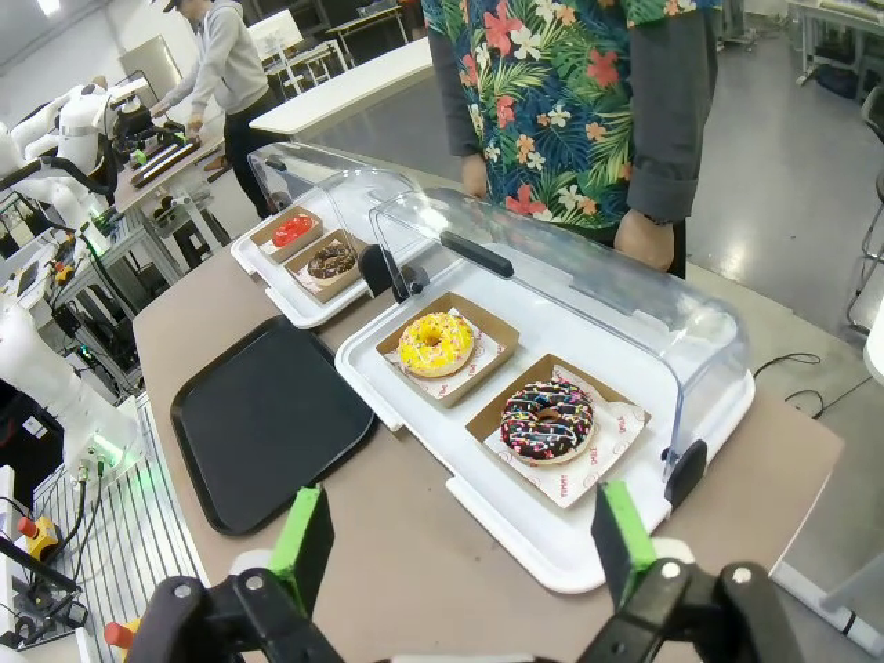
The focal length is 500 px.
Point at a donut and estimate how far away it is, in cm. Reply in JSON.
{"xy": [547, 427], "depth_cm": 46.7}
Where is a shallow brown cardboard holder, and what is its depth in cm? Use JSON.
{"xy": [486, 321], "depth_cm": 61.9}
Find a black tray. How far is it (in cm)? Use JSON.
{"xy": [268, 417], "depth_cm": 65.3}
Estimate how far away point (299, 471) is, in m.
0.571
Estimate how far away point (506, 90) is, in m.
0.615
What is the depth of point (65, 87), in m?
3.698
